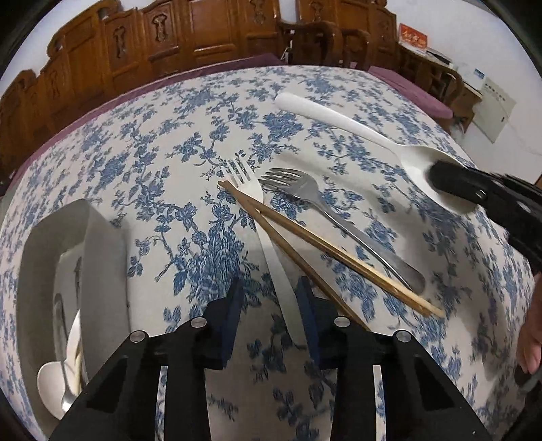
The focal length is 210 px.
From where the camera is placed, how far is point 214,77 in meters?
0.350

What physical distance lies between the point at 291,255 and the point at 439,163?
0.123 metres

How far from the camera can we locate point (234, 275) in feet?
0.471

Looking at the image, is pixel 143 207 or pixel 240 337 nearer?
pixel 240 337

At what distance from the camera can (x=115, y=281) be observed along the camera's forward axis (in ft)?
0.394

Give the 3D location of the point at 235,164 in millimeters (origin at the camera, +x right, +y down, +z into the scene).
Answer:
(-35, -67, 200)

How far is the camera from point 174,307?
13.0cm

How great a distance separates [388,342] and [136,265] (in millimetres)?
178

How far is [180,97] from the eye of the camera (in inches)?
11.88

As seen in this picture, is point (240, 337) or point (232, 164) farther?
point (232, 164)

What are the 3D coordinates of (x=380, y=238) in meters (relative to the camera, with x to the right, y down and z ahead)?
(0.093, 0.007, 0.159)

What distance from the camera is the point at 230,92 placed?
0.298m

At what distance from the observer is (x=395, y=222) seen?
6.58 inches

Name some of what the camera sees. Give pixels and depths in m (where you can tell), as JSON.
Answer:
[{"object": "grey metal holder", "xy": [102, 244], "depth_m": 0.114}, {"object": "white plastic fork", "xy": [271, 251], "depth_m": 0.153}, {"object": "metal spoon", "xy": [63, 322]}, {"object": "tablecloth", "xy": [190, 142], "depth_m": 0.222}, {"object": "metal fork", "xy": [342, 221], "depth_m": 0.165}]

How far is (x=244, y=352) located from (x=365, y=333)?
0.271ft

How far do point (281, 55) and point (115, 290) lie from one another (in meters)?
1.119

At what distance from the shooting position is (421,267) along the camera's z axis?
5.68 inches
